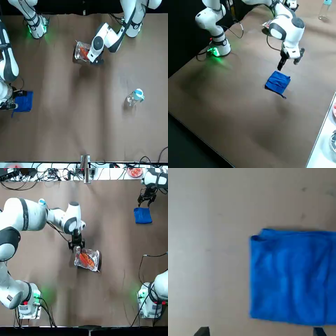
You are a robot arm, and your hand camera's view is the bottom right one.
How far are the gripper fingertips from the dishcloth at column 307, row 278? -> It measures 12.4cm.
